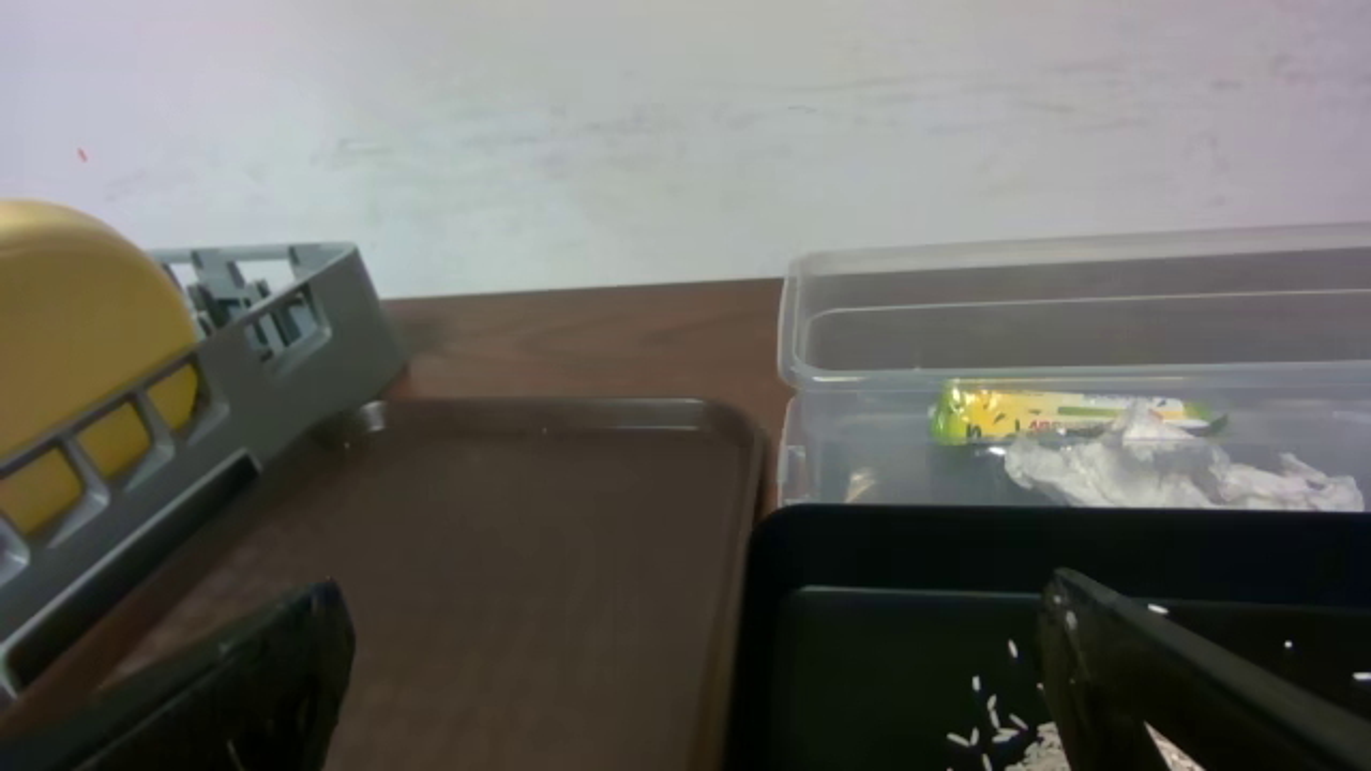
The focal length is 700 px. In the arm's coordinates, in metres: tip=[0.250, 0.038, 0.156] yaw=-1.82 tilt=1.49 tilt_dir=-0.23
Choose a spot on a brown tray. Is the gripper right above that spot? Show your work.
Brown tray: at (525, 525)
Where the gripper would land: below the image
Gap right in the image ~ -0.108 m
Gap up in the image ~ 0.218 m
Image right, in the arm's axes = (cos(yaw), sin(yaw)) = (cos(-1.82), sin(-1.82)) = (-0.247, -0.969)
Image up, in the arm's axes = (-sin(yaw), cos(yaw)) = (0.969, -0.247)
Move = gap right * image right + gap up * image up = -0.108 * (-0.247, -0.969) + 0.218 * (0.969, -0.247) = (0.238, 0.051) m
New position = tip + move = (0.250, 0.038) + (0.238, 0.051) = (0.488, 0.089) m
Distance to move = sqrt(0.238**2 + 0.051**2) = 0.243 m
Lined up (within 0.02 m)? 0.243 >= 0.02, so no
